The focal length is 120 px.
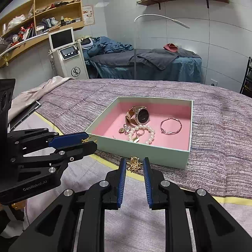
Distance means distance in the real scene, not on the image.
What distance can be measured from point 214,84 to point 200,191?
142.8cm

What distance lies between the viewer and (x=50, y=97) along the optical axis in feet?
1.897

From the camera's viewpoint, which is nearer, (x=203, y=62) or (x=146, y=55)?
(x=146, y=55)

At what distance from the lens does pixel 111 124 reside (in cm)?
31.5

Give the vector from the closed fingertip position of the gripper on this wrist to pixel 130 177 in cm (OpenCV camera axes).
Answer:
(-0.4, 4.5, 6.1)

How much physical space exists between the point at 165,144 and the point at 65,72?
1505 millimetres

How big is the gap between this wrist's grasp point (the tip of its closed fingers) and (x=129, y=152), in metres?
0.077

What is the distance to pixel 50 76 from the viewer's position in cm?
137.1

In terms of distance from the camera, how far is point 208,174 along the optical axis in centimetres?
14.5

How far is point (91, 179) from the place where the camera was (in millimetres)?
198

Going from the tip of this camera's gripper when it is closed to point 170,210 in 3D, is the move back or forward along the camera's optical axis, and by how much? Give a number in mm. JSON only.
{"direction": "back", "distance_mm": 77}

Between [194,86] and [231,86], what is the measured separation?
99.0cm

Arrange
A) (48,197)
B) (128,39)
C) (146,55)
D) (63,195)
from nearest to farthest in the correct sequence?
(63,195) < (48,197) < (146,55) < (128,39)

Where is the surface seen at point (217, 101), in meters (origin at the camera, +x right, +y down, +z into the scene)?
(0.276, -0.079, 0.278)

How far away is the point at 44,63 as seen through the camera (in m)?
1.382

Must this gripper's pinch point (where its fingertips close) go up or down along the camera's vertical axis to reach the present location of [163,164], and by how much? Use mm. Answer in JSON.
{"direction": "down", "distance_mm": 22}

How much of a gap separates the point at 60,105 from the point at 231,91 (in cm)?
70.2

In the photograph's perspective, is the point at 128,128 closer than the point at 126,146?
No

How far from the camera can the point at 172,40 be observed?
1.154 meters

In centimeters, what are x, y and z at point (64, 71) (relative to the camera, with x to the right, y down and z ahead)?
(-77.7, -67.5, 123.7)

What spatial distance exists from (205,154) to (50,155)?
0.233 metres

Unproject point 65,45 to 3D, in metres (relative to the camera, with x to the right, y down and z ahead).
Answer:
(-0.843, -1.087, 1.183)

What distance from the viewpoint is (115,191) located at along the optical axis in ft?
0.240

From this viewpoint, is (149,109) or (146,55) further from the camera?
(146,55)

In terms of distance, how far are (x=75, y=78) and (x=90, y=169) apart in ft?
4.901

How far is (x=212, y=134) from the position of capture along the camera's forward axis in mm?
201

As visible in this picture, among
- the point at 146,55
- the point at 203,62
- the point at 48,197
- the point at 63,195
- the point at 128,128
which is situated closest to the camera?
the point at 63,195
